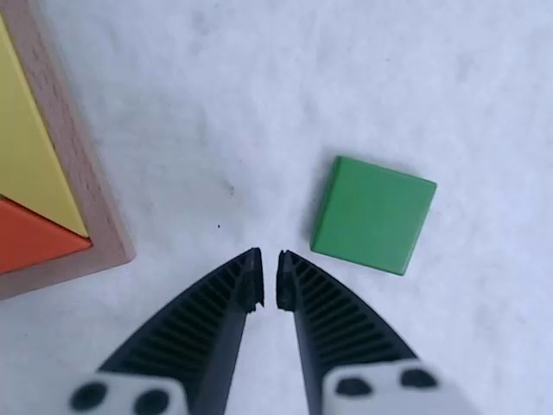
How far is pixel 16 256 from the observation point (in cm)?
14.3

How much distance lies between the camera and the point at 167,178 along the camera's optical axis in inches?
5.66

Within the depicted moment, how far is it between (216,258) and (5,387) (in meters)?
0.106

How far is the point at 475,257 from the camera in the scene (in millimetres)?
147

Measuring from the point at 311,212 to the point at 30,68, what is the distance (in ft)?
0.367

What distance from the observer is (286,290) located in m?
0.116

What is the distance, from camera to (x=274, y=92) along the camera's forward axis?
0.138 m

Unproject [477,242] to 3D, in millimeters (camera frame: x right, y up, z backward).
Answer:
(72, -13, -146)

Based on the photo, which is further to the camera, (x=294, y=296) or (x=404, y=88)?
(x=404, y=88)

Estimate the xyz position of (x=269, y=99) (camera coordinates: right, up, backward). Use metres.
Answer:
(-0.005, 0.038, -0.138)

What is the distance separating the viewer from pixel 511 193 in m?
0.143

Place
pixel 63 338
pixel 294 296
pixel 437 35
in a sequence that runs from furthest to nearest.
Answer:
pixel 63 338 → pixel 437 35 → pixel 294 296

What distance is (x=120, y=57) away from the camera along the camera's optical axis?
136 mm

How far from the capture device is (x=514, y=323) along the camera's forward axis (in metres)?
0.152

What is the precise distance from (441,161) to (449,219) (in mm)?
22

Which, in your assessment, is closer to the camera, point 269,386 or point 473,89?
point 473,89
